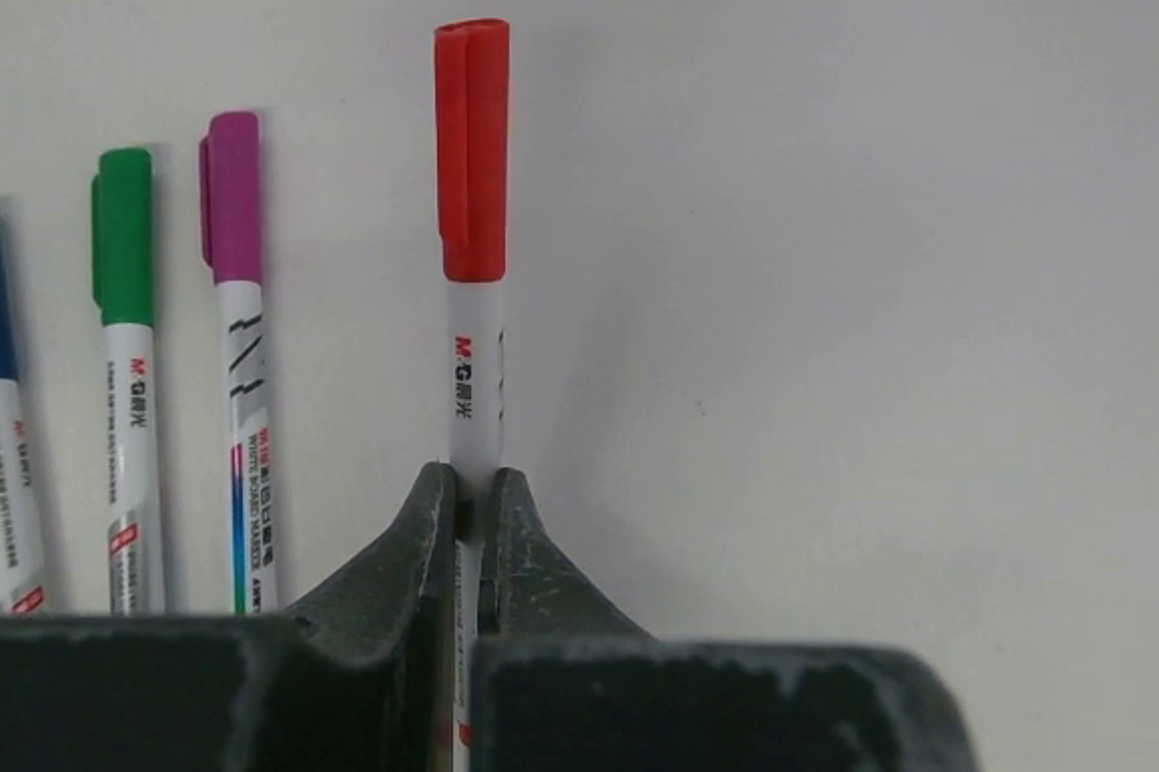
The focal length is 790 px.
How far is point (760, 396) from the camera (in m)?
0.199
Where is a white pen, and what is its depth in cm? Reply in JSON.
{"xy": [470, 51], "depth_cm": 11.8}
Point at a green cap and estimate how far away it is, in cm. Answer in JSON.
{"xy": [123, 185], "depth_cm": 17.8}
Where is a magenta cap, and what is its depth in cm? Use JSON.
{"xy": [229, 151], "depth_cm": 18.5}
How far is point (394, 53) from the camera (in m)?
0.204
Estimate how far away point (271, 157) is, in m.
0.193
